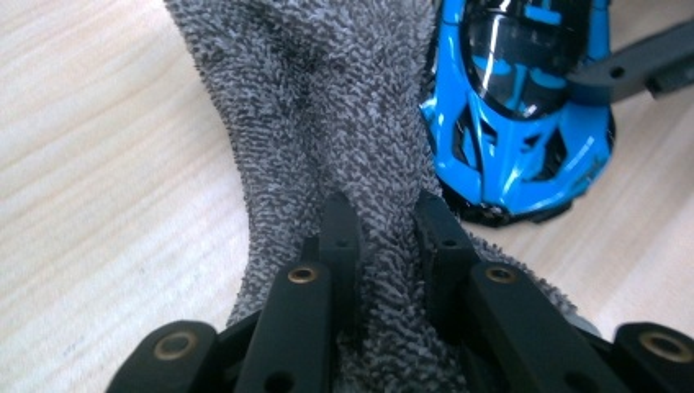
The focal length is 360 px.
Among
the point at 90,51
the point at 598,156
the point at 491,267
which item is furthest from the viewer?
the point at 90,51

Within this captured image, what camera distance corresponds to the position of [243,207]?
12.6cm

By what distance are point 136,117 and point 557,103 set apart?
0.149m

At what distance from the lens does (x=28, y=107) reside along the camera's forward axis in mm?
128

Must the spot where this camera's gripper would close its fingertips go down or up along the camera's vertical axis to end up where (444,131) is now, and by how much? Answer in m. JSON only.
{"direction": "up", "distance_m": 0.029}

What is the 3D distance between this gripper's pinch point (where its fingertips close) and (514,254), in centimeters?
5.6

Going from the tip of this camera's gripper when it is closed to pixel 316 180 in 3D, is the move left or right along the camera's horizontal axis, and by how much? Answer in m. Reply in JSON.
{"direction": "left", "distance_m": 0.017}

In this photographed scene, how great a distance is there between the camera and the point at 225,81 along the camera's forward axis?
0.296 feet

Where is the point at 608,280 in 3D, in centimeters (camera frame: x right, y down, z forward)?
(9.7, 3.1, 13.1)

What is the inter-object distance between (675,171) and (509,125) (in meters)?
0.087

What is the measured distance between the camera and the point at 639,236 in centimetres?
13.7

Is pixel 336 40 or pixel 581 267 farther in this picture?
pixel 581 267

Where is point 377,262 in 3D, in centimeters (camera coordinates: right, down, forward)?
(0.6, 1.4, 7.5)

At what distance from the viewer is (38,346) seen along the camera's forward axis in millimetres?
109

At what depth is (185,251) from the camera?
0.396 feet

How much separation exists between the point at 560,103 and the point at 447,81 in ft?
0.127

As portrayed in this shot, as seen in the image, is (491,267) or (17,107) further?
(17,107)

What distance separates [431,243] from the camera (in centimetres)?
7.1

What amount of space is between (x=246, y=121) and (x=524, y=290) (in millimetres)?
74

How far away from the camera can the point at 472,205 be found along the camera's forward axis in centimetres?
12.1

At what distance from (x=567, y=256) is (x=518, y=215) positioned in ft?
0.103

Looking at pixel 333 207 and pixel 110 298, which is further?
pixel 110 298

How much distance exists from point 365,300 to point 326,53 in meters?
0.057

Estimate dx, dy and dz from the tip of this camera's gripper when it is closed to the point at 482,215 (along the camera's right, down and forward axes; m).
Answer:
(0.037, -0.001, 0.008)

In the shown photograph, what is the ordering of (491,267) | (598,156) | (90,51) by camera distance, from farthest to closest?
(90,51)
(598,156)
(491,267)

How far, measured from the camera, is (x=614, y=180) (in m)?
0.142

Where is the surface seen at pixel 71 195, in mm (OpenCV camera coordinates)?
(-95, 0, 122)
